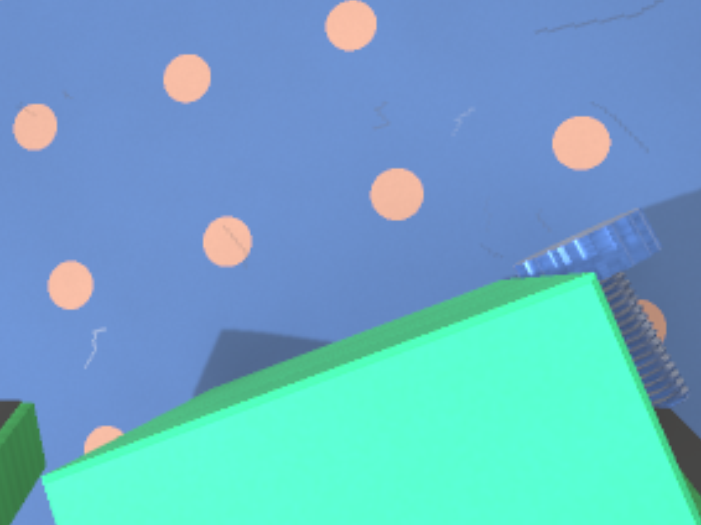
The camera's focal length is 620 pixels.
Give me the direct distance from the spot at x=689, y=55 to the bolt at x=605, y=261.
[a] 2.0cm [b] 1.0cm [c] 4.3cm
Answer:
[c]
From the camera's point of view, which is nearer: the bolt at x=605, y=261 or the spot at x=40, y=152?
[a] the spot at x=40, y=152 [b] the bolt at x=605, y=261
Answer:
[b]
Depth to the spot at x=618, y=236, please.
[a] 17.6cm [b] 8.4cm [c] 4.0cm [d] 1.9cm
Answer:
[b]
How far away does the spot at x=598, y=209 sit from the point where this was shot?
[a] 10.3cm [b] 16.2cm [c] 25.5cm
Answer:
[a]
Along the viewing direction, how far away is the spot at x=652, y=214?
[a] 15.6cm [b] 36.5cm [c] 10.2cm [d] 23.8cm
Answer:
[c]
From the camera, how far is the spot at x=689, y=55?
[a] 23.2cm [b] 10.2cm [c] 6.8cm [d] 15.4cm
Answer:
[b]
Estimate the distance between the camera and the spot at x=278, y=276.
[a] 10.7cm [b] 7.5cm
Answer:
[a]
